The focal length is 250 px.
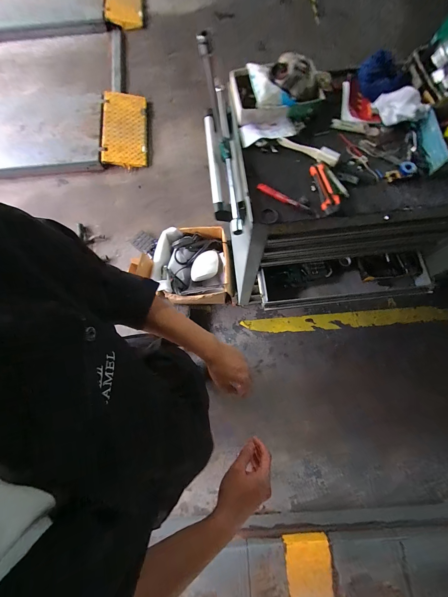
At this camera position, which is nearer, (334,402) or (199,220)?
(334,402)

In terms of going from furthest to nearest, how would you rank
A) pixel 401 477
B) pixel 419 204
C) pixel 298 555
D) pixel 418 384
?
pixel 418 384 → pixel 401 477 → pixel 298 555 → pixel 419 204

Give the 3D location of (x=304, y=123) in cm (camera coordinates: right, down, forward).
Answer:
(21.7, -47.3, 66.6)

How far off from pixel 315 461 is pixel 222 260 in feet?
4.155

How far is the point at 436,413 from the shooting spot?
59.13 inches

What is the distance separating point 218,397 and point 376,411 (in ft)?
3.177

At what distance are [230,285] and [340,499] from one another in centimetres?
131.5

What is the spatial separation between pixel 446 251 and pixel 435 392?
0.882m

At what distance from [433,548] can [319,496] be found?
1.577ft

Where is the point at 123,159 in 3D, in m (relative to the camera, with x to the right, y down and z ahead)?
(-0.836, -1.147, 2.037)

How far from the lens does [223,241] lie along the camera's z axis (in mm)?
1488

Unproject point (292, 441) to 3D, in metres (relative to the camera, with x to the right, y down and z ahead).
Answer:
(0.396, 0.828, 1.428)

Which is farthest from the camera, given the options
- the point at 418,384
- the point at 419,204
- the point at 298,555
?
the point at 418,384

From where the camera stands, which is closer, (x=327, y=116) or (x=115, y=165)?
(x=327, y=116)

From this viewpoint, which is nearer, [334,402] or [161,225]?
[334,402]

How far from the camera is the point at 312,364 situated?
1.529 m

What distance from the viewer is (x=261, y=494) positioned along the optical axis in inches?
16.51

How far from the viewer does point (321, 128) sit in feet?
2.244

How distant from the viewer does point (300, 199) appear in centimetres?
61.6

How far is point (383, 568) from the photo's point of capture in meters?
1.067

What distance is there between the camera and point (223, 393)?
1.482 meters

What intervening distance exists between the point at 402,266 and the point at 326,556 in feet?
4.226

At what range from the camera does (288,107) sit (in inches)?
25.61
